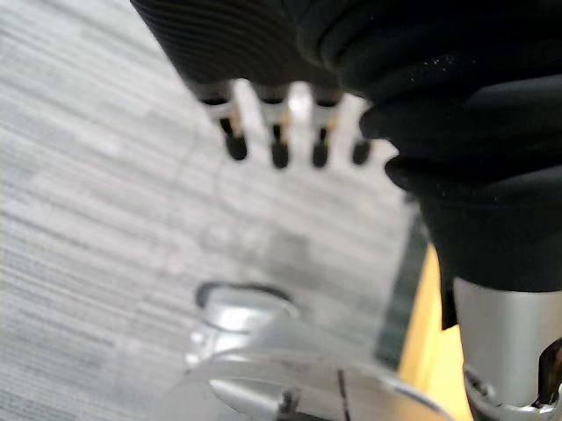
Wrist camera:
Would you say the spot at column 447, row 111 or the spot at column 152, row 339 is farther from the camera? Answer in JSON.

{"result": "spot at column 152, row 339"}

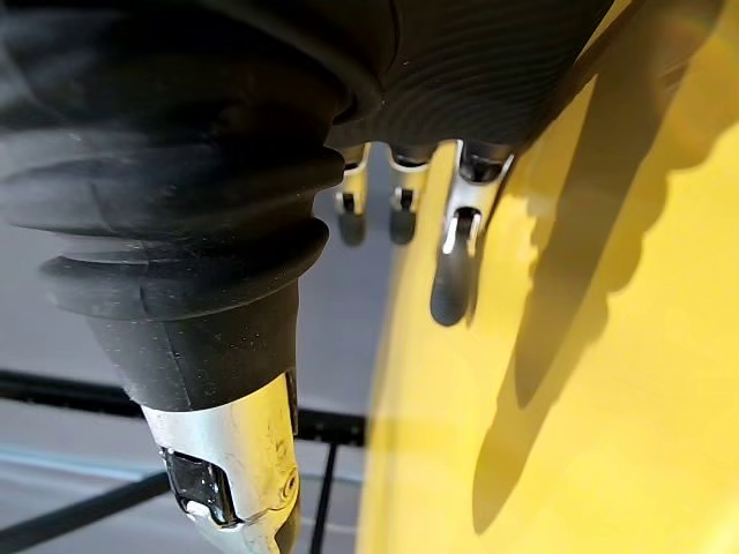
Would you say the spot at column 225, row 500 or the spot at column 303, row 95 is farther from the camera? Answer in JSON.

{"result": "spot at column 225, row 500"}

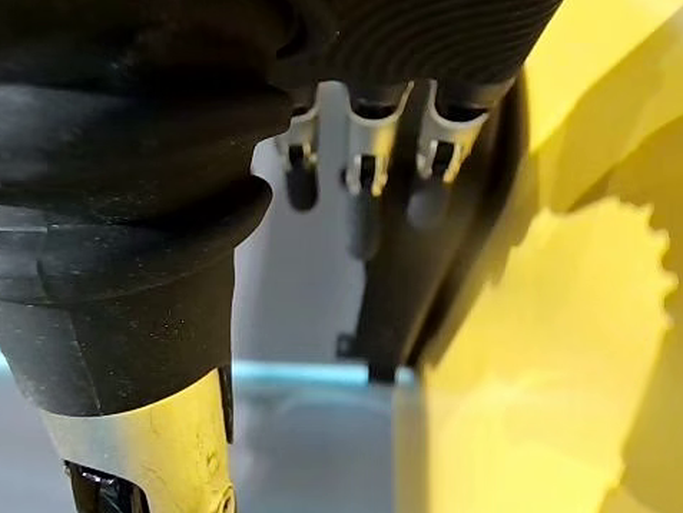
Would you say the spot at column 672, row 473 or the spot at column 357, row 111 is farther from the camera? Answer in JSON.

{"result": "spot at column 357, row 111"}

